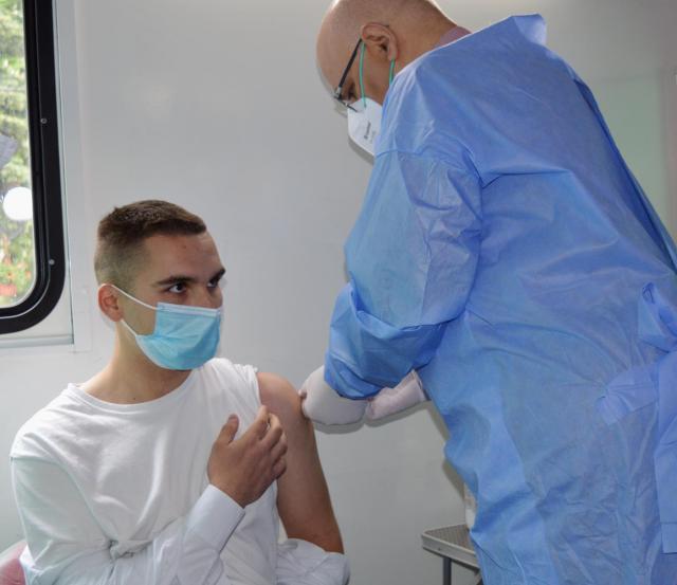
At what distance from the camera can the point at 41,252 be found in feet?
7.51

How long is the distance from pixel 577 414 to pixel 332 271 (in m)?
1.61

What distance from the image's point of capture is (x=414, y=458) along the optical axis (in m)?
2.85

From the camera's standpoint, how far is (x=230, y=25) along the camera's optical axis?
8.25 feet

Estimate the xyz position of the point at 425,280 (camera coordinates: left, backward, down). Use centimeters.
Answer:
(-14, -123, -2)

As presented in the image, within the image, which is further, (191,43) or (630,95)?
(630,95)

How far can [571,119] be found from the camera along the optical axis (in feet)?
4.43

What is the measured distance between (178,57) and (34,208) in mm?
637

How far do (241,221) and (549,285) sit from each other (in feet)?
4.84

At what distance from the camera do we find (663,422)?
3.83ft

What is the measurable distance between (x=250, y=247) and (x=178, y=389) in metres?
0.80

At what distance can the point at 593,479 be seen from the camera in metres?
1.16

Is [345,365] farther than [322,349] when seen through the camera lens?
No

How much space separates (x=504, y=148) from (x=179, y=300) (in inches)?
34.4

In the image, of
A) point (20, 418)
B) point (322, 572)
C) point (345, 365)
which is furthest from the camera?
point (20, 418)

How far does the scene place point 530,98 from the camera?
1.32m

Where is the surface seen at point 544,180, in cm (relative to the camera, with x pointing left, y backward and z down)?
(-33, -128, -18)

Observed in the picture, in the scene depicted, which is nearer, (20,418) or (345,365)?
(345,365)

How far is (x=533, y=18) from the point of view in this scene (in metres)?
1.44

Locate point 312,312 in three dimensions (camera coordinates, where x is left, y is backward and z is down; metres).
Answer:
(0.09, -2.68, 0.07)

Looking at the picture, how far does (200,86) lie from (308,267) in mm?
680

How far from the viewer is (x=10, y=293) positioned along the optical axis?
7.47 ft

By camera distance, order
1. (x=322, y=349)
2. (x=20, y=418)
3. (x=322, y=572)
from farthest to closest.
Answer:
1. (x=322, y=349)
2. (x=20, y=418)
3. (x=322, y=572)
